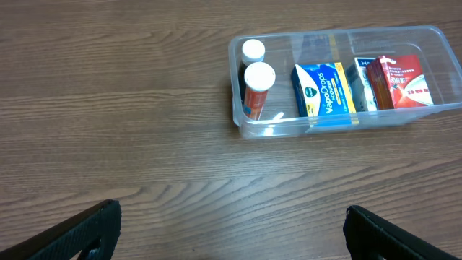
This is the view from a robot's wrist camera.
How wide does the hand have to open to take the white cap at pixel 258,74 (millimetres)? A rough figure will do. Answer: 34 millimetres
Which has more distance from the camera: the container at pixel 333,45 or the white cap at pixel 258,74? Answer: the container
